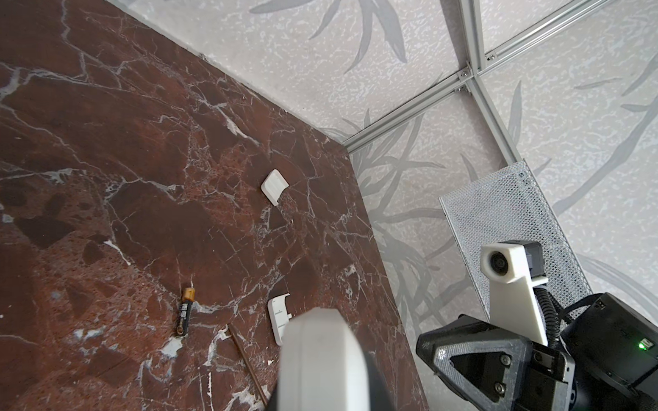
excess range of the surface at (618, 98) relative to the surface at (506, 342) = 35 centimetres
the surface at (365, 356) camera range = 8 centimetres
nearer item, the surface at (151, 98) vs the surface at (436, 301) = the surface at (151, 98)
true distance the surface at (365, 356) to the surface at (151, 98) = 37 centimetres
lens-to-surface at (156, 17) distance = 40 centimetres
